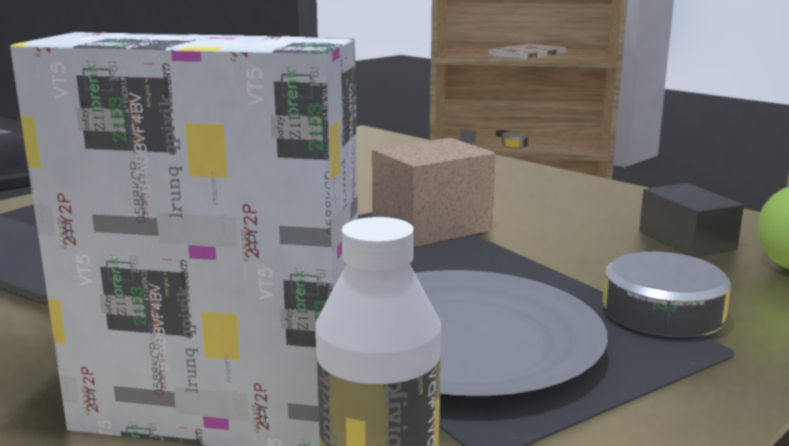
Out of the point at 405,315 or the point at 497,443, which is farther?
the point at 497,443

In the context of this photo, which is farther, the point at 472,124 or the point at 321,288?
the point at 472,124

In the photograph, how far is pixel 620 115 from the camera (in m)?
3.390

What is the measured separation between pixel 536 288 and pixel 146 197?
0.309 m

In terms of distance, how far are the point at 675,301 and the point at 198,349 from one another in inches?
12.31

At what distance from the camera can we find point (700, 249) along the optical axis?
715 millimetres

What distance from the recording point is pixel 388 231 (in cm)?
34.5

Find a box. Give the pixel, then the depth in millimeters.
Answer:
(190, 226), 407 millimeters

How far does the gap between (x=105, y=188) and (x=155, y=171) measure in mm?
29

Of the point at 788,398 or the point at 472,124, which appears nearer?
the point at 788,398

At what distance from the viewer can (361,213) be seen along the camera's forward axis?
0.830 meters

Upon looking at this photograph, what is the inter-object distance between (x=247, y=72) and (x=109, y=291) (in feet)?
0.461

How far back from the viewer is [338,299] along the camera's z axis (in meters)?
0.349

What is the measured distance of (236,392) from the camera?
0.433m

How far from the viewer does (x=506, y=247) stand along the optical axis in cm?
73.8

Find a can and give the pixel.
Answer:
(666,295)

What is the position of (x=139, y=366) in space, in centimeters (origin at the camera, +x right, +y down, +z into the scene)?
(-13.5, 7.6, 43.9)

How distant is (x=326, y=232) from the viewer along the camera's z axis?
0.395m

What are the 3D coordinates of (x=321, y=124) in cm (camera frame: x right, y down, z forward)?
(-3.3, -4.5, 37.8)
